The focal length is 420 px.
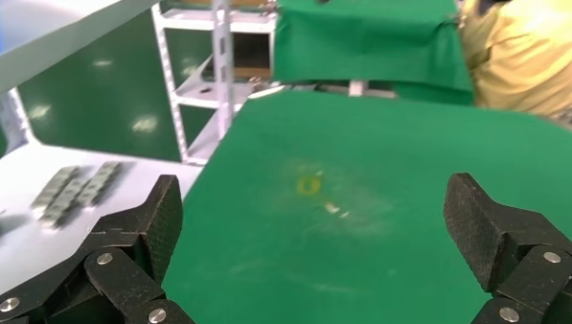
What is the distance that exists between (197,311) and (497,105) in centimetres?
120.0

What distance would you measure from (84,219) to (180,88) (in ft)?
3.48

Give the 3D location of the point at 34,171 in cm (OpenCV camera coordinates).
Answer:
(-44.8, 1.6, 73.6)

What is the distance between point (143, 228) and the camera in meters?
0.12

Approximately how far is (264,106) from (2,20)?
0.44m

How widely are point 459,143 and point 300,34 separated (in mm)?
746

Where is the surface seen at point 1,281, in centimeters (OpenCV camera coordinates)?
(-37.9, 15.9, 54.8)

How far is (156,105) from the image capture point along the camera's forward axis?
225.6 cm

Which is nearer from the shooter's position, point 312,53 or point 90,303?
point 90,303

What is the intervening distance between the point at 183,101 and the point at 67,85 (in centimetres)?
124.0

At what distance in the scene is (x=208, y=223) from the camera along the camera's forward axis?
0.51 m

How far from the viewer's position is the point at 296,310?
0.41 metres

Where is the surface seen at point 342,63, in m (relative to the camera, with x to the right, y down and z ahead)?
(0.178, -0.310, 1.316)

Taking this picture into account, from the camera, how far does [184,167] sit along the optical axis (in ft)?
2.48

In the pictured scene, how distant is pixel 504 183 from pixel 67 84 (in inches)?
97.84

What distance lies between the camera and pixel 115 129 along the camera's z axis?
2073 mm

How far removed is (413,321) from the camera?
40.8cm

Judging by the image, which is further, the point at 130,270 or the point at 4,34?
the point at 4,34

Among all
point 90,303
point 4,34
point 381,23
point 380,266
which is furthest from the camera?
point 381,23

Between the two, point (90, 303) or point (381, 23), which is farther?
point (381, 23)

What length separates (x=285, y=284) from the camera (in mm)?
439

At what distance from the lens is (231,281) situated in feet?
1.44

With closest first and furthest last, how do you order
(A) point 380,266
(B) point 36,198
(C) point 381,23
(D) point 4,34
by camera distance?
(D) point 4,34
(A) point 380,266
(B) point 36,198
(C) point 381,23
